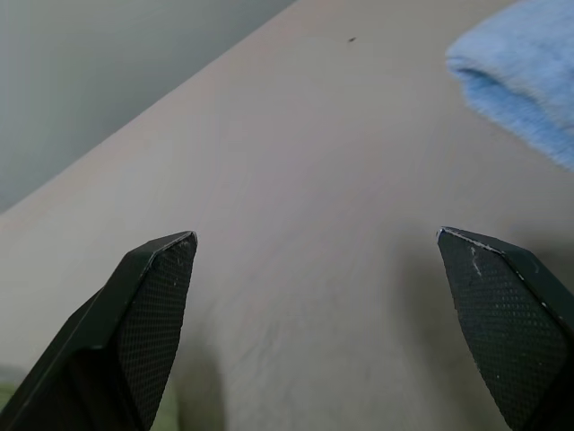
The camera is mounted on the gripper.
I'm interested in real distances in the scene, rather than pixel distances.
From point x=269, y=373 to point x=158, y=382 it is 9cm.
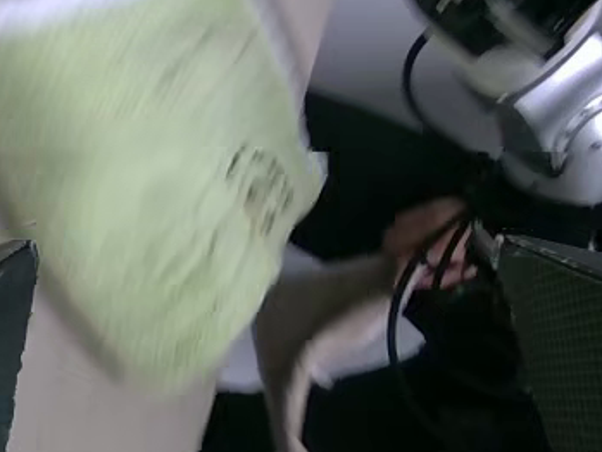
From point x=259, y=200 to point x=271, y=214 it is 1cm.
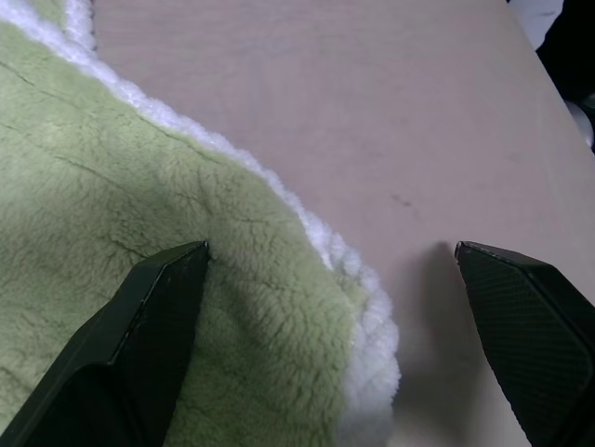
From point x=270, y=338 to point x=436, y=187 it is 7cm.
